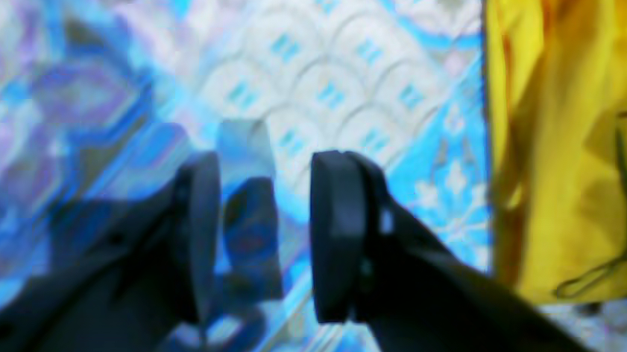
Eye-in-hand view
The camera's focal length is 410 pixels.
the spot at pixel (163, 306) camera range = 9.1 centimetres
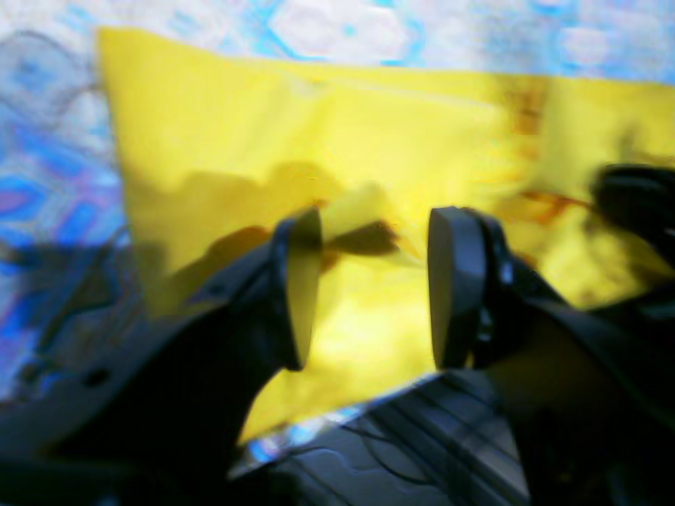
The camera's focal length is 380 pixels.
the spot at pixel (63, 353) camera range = 16.4 centimetres
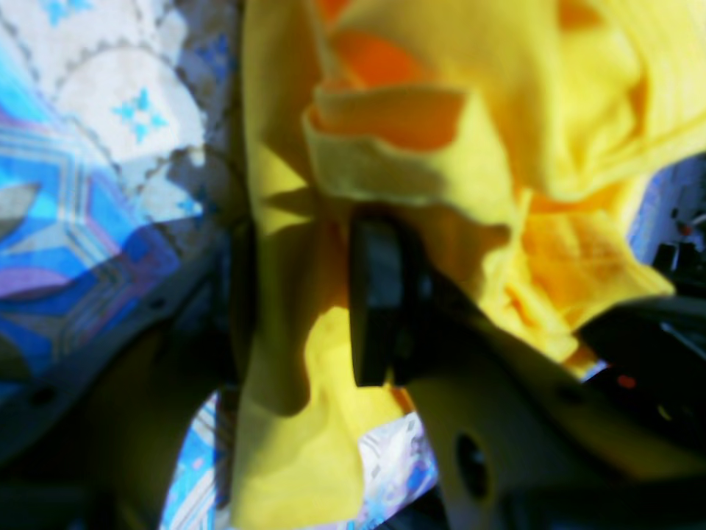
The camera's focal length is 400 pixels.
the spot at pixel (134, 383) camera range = 6.5 centimetres
